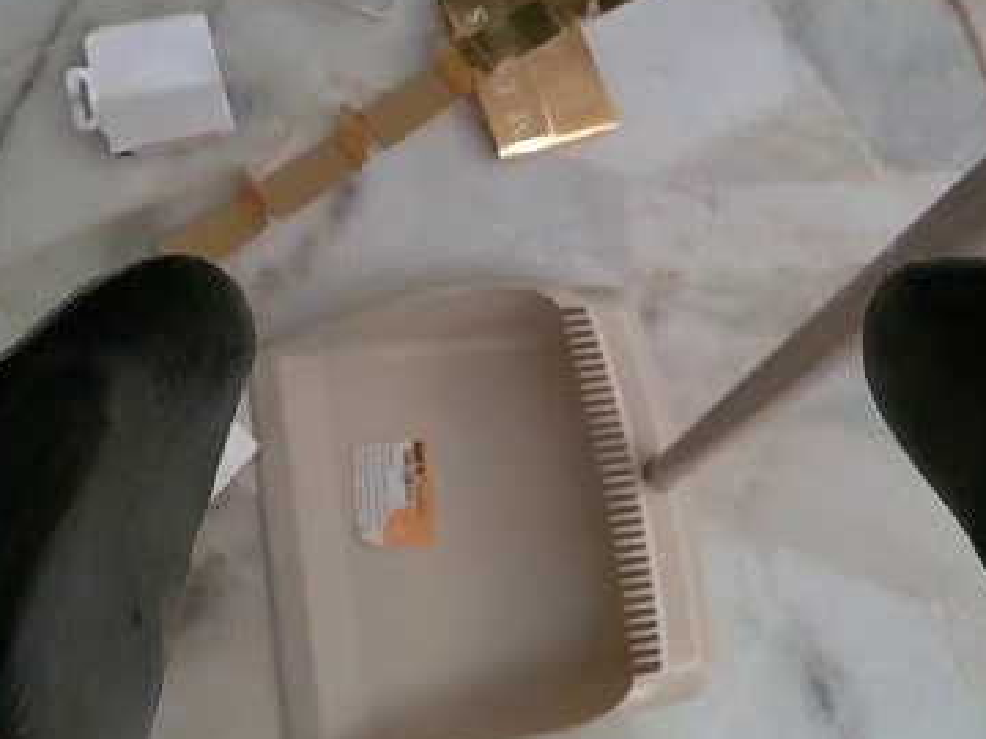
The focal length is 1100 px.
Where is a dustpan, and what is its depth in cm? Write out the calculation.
Position in the image: (401, 606)
Endpoints: (268, 542), (673, 495)
Apparent size = sqrt((673 - 268)**2 + (542 - 495)**2) = 408 px
Real size ~ 23.3 cm
Depth = focal length * real size / apparent size = 1100 * 23.3 / 408 = 62.8 cm
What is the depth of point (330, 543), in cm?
64.1
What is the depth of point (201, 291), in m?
0.094
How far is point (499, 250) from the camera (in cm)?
71.8
